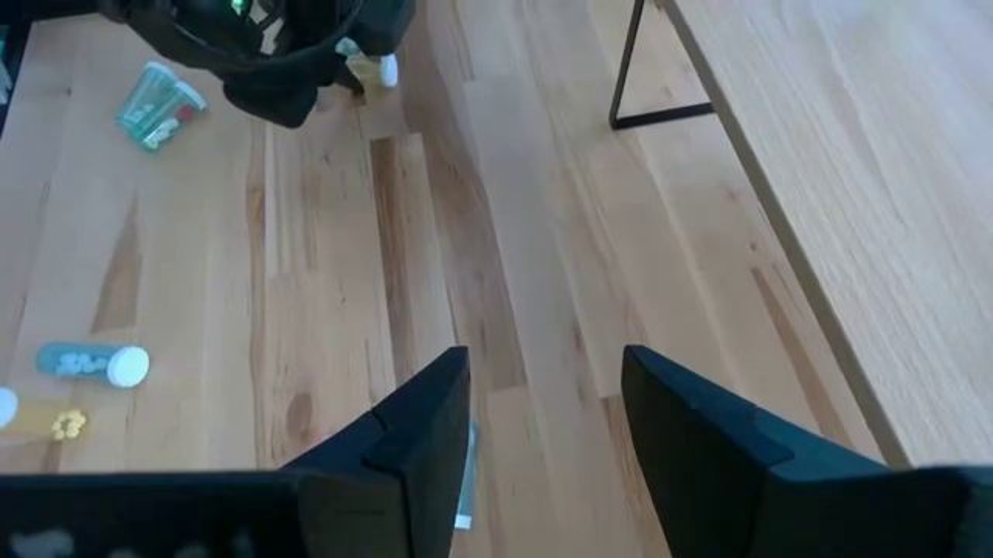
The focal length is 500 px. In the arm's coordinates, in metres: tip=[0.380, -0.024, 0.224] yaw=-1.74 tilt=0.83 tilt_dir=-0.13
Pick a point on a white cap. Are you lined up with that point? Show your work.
White cap: pixel (129, 363)
Where the gripper would land if lowered straight down: (536, 477)
Offset right in the picture: about -0.271 m
Offset up in the picture: about 0.067 m
Picture right, in the arm's axes = (cos(yaw), sin(yaw)) = (cos(-1.74), sin(-1.74)) = (-0.168, -0.986)
Picture up, in the arm's axes = (-sin(yaw), cos(yaw)) = (0.986, -0.168)
Move = offset right * picture right + offset up * picture up = -0.271 * (-0.168, -0.986) + 0.067 * (0.986, -0.168) = (0.112, 0.256) m
Goal = tip + move = (0.380, -0.024) + (0.112, 0.256) = (0.492, 0.232) m
Distance to move = sqrt(0.112^2 + 0.256^2) = 0.279 m
Lined up (within 0.02 m)? 0.279 >= 0.02, so no
